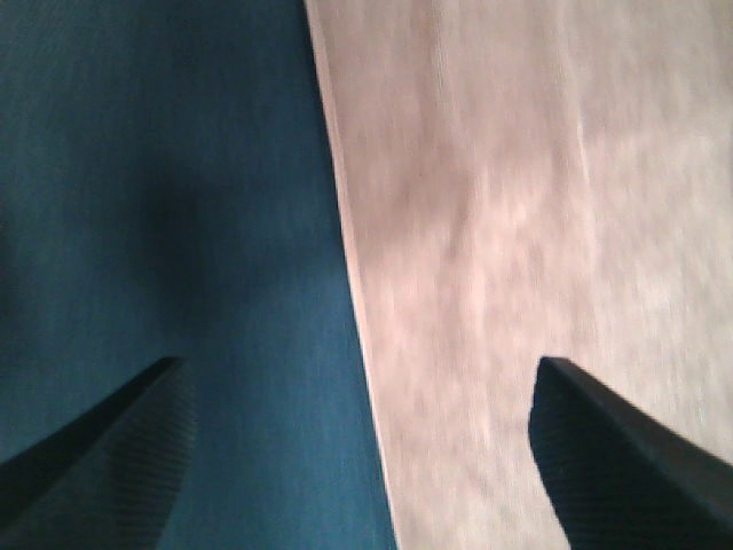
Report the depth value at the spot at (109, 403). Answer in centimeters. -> About 9.4 cm.
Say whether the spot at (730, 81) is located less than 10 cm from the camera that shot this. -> No.
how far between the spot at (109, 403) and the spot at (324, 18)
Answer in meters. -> About 0.183 m.
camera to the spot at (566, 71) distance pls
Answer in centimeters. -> About 26.3 cm.
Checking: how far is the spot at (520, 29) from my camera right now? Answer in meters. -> About 0.256 m.
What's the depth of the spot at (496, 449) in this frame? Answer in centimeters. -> About 28.9 cm.
